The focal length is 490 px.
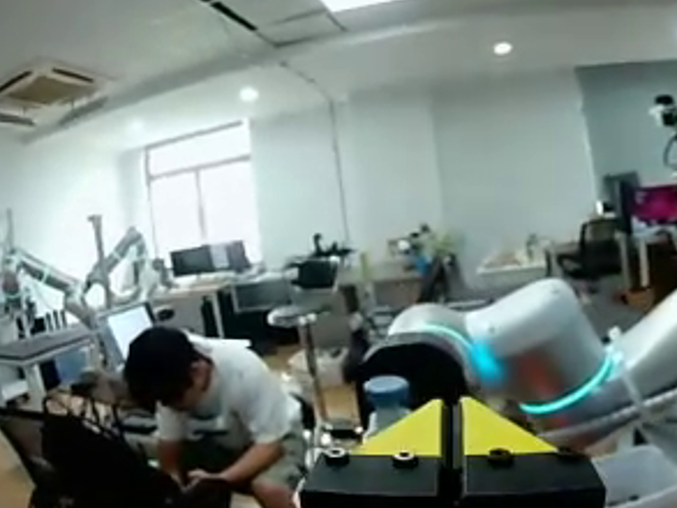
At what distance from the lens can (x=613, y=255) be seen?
13.276 ft

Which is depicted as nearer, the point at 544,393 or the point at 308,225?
the point at 544,393

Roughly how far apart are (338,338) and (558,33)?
118.36 inches

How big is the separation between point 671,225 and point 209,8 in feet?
14.267

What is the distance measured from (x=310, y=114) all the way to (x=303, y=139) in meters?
0.286

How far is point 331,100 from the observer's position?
5.119 m

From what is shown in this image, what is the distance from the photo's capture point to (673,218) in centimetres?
406.9

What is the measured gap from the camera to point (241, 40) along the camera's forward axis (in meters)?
3.340

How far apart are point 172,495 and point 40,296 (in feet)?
9.147

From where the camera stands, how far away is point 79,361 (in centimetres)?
427.9

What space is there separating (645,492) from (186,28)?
3.529 m

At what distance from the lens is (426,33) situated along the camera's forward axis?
3.346 meters

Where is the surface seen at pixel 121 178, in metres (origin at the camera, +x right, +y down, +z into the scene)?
(-2.885, -0.907, 5.941)

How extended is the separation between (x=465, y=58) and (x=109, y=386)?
3.832 m

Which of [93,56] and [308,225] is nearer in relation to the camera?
[93,56]

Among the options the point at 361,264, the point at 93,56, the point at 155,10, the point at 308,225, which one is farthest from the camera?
the point at 308,225

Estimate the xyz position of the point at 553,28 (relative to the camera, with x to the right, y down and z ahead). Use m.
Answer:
(1.633, -1.790, 3.304)

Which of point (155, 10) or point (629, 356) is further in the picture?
point (155, 10)

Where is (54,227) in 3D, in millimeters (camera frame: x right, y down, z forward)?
(-3142, -223, 4714)

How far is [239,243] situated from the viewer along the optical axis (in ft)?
17.738

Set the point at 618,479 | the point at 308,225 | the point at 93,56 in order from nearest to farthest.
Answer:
the point at 618,479 < the point at 93,56 < the point at 308,225

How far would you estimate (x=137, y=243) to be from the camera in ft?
10.406

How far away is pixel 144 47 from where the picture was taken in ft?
10.226
